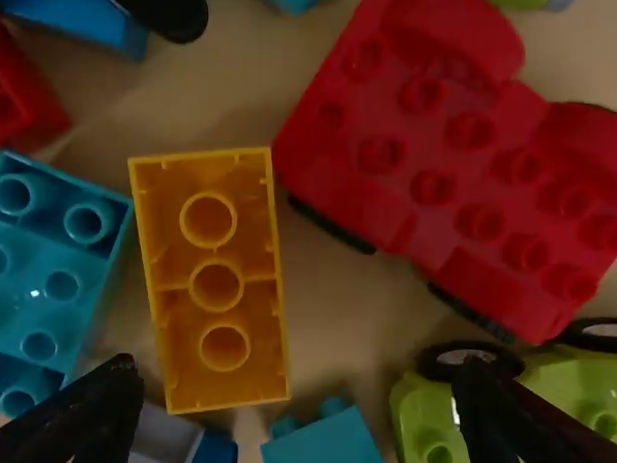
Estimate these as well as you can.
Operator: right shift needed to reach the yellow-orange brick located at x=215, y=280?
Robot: no
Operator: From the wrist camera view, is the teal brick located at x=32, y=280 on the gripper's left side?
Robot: yes
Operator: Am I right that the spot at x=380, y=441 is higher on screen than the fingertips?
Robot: no
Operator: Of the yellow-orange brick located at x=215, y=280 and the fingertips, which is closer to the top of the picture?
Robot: the yellow-orange brick located at x=215, y=280
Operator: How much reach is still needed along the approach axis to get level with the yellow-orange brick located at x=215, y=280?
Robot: 0.018 meters
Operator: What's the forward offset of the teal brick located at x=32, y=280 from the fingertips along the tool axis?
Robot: 0.010 meters
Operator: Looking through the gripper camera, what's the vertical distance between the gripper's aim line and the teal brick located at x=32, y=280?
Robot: 0.021 meters up
